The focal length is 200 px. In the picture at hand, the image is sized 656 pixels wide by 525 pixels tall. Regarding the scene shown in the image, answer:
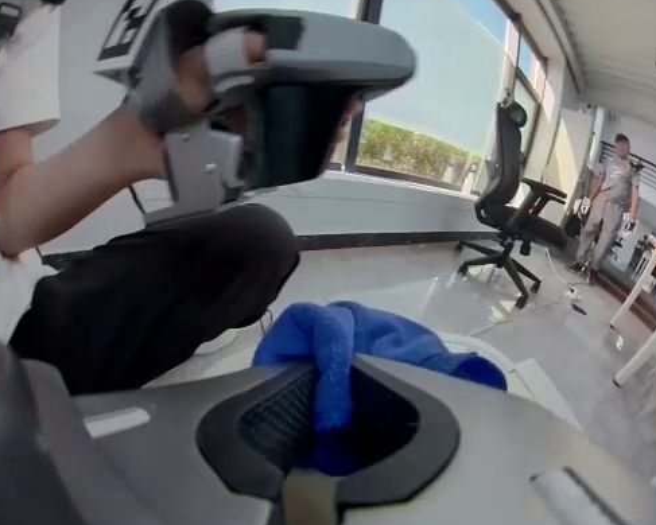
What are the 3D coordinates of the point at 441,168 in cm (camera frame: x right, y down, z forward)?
(95.3, -78.9, 148.3)

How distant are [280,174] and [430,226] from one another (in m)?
1.398

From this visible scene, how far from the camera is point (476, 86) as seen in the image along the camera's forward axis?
1.135 m

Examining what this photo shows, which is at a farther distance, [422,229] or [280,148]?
[422,229]

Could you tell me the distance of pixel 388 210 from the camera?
3.617 ft

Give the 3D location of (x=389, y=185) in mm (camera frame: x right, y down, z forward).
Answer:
(330, -413, 1015)

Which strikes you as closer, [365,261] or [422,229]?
[365,261]

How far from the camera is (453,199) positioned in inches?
49.08

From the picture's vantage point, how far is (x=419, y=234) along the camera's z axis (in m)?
1.301

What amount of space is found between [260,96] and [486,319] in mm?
1060

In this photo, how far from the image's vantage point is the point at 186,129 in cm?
8.2

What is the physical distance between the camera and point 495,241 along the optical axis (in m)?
1.706

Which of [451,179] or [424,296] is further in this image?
[451,179]

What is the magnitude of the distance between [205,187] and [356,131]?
46.30 inches

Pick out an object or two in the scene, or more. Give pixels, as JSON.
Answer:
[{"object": "bunched blue cloth", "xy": [350, 341]}]

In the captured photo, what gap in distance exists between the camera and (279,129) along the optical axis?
11.0 centimetres

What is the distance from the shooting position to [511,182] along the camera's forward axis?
2.812ft

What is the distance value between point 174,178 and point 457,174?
2.094 meters
